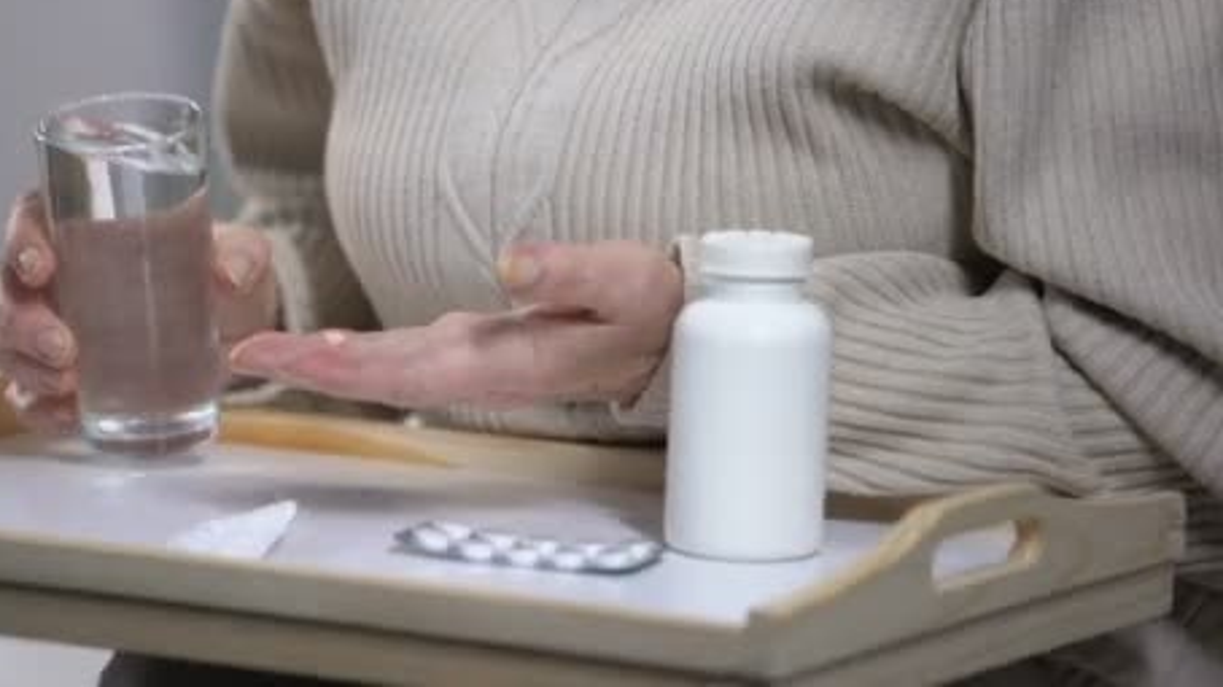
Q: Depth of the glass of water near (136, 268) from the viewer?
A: 1.53 meters.
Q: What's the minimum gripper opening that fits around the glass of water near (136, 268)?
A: 0.06 meters.
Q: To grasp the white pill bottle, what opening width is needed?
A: 0.06 meters.
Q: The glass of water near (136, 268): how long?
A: 0.15 meters.
